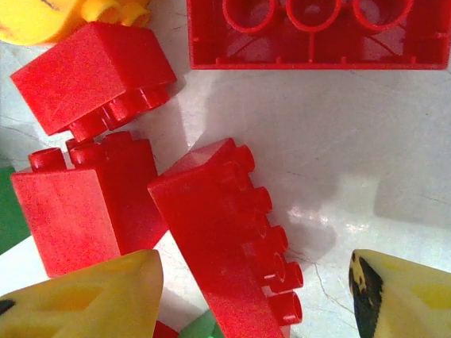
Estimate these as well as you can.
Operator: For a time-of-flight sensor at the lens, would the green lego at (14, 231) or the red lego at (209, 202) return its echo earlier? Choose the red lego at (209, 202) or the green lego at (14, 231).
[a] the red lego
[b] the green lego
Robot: a
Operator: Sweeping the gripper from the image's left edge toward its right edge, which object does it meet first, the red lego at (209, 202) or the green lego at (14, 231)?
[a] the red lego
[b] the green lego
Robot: b
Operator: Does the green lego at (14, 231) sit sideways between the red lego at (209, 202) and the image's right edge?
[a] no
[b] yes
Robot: a
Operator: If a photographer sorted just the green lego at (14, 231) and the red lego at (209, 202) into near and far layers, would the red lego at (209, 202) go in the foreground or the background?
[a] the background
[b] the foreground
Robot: b
